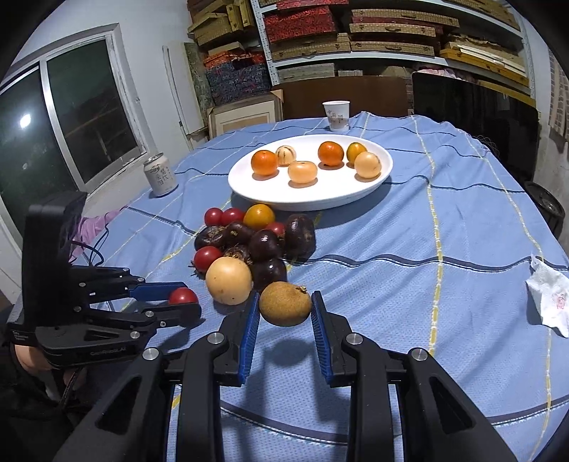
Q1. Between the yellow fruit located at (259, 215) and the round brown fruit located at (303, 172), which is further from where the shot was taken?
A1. That's the round brown fruit.

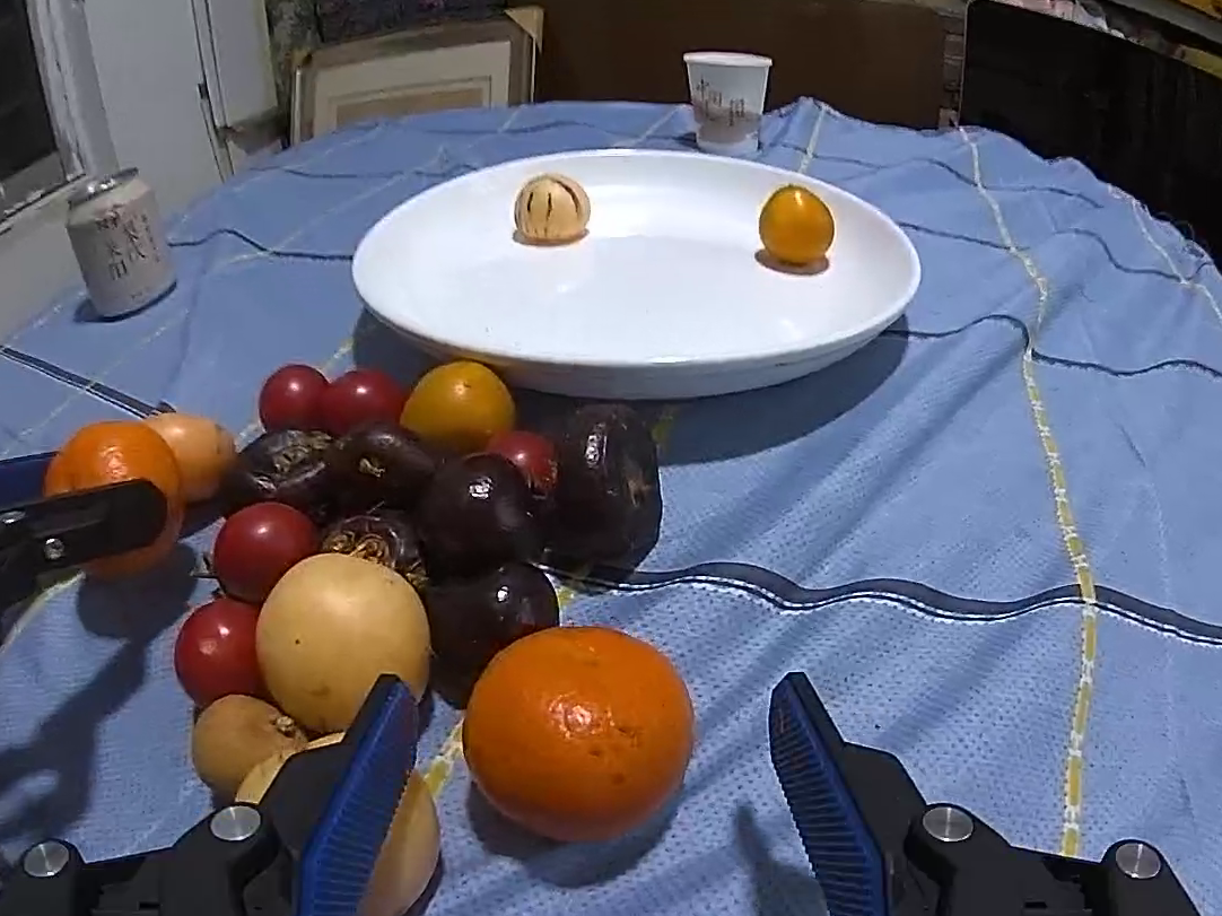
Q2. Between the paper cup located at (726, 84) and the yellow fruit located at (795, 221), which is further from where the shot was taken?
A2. That's the paper cup.

